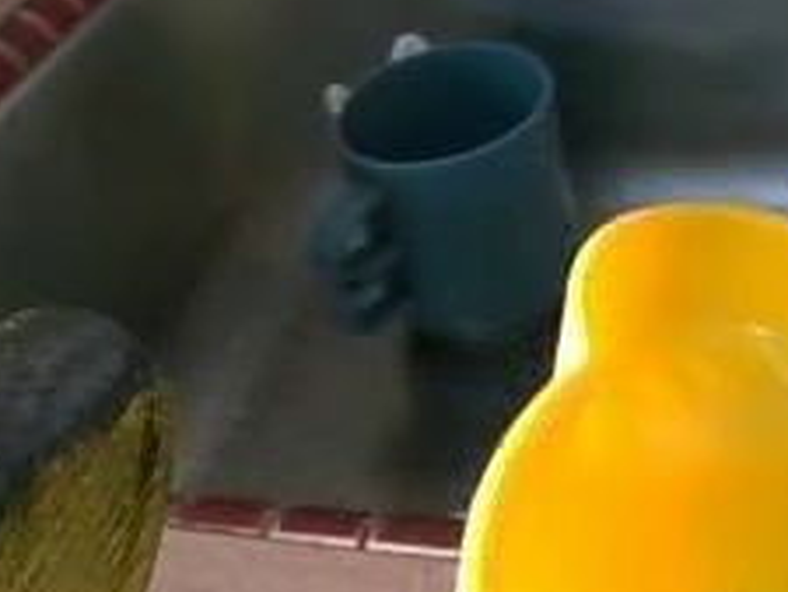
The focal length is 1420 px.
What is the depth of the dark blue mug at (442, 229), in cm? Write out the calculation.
Physical span ≈ 10.9 cm
Edges: (430, 332), (466, 44)
Apparent span = √((466 - 430)² + (332 - 44)²) = 290 px
Distance = focal length × physical span / apparent span = 1420 × 10.9 / 290 = 53.4 cm
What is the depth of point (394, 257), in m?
0.508
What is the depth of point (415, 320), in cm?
53.2
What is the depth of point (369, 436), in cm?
51.0
